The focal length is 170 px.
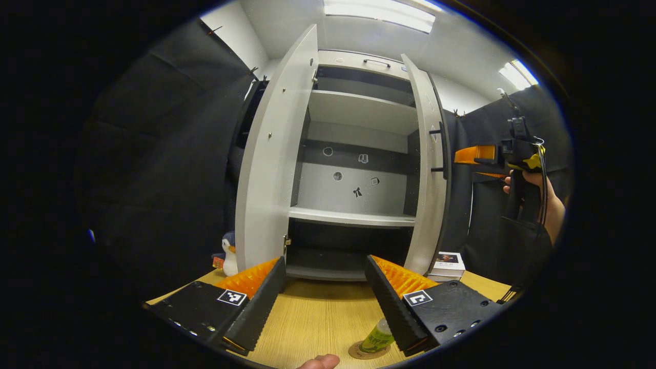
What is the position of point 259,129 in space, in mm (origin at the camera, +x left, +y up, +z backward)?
(79, 74, -166)

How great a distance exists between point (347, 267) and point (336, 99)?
639 mm

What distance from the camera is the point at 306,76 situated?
0.336m

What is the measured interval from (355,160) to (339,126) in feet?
0.608

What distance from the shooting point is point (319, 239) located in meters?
0.644

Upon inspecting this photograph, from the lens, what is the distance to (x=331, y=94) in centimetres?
47.2

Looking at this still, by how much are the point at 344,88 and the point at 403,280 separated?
0.773 metres

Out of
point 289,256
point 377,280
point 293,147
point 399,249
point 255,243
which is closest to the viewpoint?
point 377,280

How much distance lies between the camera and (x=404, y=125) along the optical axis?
58.4 centimetres

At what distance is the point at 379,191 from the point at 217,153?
0.906 meters

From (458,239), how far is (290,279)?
122.8cm

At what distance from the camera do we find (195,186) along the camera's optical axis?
2.091ft

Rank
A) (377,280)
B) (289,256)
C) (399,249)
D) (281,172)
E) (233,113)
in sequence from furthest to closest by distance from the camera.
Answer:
(233,113) → (399,249) → (289,256) → (281,172) → (377,280)

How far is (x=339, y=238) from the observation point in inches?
25.34

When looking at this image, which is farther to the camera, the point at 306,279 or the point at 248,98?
the point at 248,98

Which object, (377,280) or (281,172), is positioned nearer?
(377,280)

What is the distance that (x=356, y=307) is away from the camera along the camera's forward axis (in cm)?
37.2

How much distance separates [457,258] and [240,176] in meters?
1.006

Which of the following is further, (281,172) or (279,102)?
(281,172)

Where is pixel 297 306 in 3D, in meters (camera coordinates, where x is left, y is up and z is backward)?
(0.089, -0.404, -0.355)

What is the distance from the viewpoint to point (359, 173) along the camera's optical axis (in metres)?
0.675

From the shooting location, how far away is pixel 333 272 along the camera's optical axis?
16.30 inches

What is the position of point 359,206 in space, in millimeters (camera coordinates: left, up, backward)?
(-133, -97, -678)
